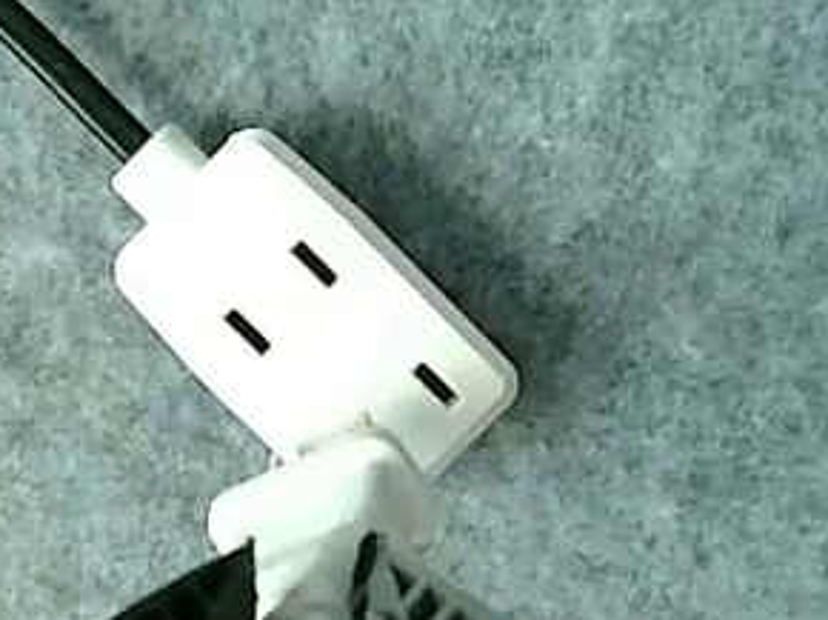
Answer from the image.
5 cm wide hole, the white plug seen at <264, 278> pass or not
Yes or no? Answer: Yes.
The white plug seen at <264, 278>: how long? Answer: 5.6 cm.
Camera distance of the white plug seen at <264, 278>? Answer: 16.1 cm.
